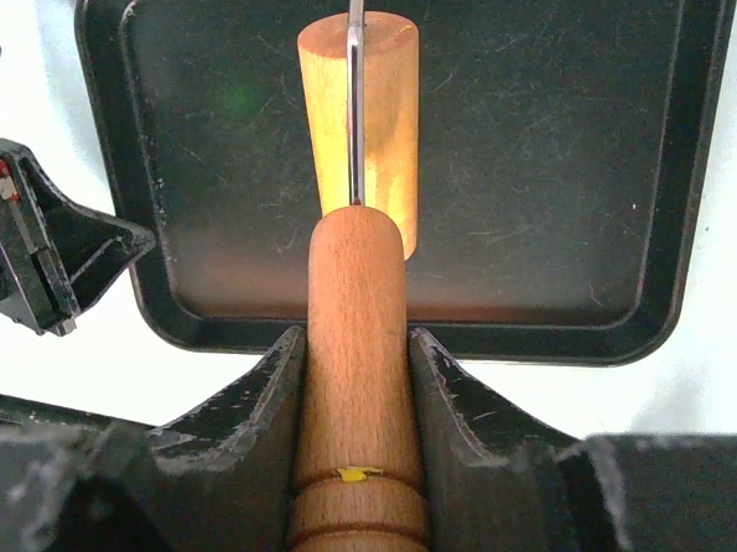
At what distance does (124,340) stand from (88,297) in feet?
0.373

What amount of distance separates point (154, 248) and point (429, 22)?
23.1cm

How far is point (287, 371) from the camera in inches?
4.49

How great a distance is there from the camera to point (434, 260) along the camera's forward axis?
0.345 m

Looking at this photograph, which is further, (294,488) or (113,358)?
(113,358)

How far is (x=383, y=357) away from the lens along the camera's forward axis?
12.5cm

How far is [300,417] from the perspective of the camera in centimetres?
12.0

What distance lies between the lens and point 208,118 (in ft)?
1.092

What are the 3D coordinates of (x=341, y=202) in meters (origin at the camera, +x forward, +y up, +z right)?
(0.196, 0.027, -0.010)

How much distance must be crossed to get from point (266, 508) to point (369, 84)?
0.129 m

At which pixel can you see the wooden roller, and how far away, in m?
(356,287), 0.138 m

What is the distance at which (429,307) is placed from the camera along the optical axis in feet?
1.172

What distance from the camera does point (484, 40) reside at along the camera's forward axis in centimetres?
29.3

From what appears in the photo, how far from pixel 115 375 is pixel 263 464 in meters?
0.388

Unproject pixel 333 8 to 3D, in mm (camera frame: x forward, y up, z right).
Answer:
(298, 151, -20)

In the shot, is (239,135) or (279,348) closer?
(279,348)

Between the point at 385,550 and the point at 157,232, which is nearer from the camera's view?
the point at 385,550

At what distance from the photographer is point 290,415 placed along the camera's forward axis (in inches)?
4.37
